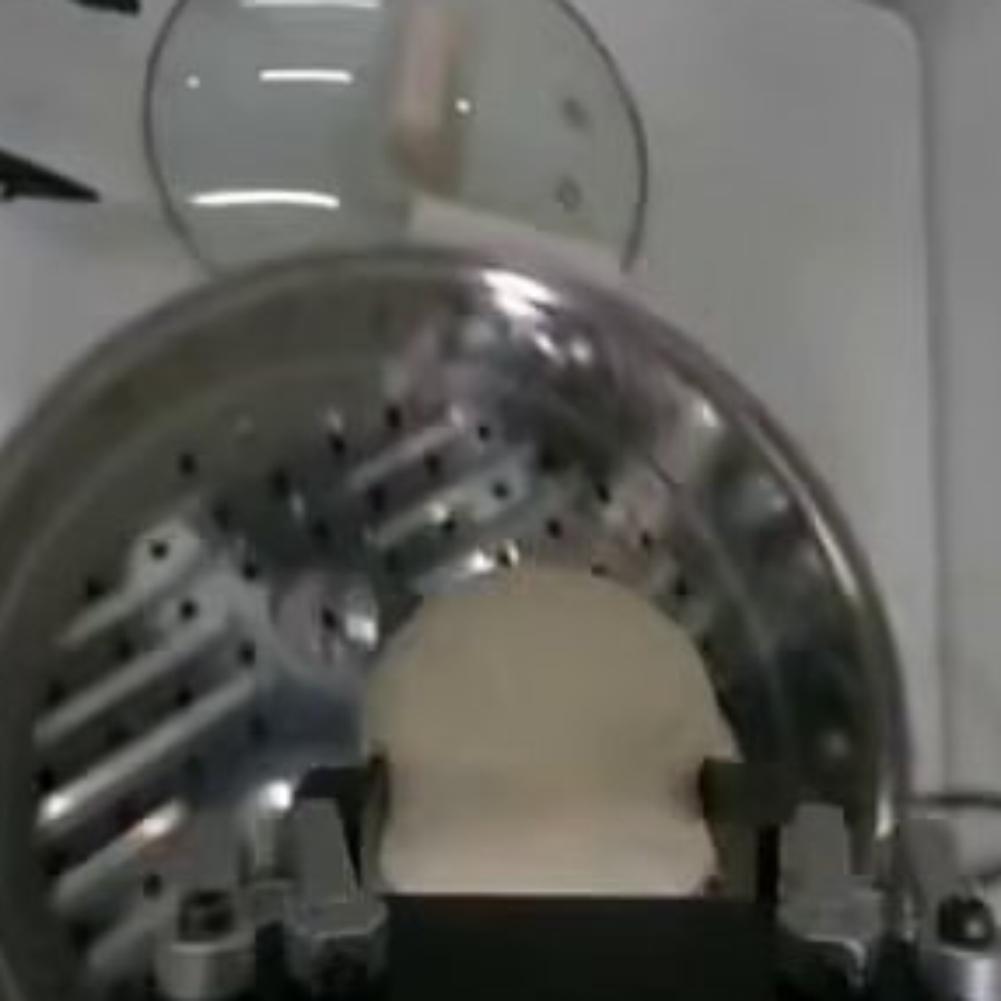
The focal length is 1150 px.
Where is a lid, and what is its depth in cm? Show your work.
Pixel: (320, 15)
Opposite edges: (147, 97), (623, 85)
Span in the image = √((623 − 147)² + (97 − 85)²) = 476 px
Actual span ≈ 27.1 cm
Distance from the camera = focal length × actual span ÷ span in the image = 1150 × 27.1 ÷ 476 = 65.5 cm
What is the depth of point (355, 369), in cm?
40.9
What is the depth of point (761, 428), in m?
0.38
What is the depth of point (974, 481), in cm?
63.3
